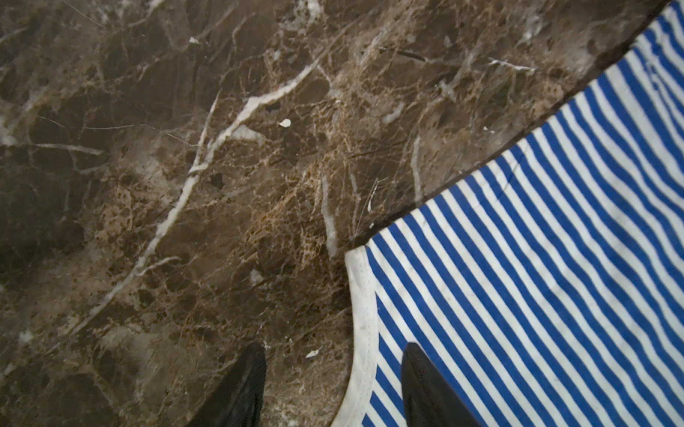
how far away is the spot at pixel column 615, row 420 from the camera in this shot
Answer in inches.
5.3 in

Range to the spot at pixel column 405, row 195? Answer in inches.
5.6 in

What's the z-distance of the spot at pixel column 629, row 308 from the camera? Answer in inches.
5.4 in

What's the camera depth reading for the spot at pixel column 589, row 20? Answer in inches.
5.6 in

Depth reading at the spot at pixel column 332, row 203? Answer in inches.
5.5 in

